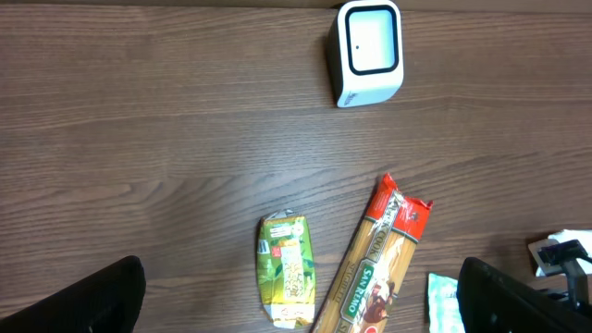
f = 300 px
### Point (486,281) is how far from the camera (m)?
0.080

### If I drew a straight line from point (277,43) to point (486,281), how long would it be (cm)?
43.6

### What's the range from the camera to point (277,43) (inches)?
17.7

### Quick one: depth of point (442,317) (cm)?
42.9

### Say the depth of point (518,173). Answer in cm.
49.1

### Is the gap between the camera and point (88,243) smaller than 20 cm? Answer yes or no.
no

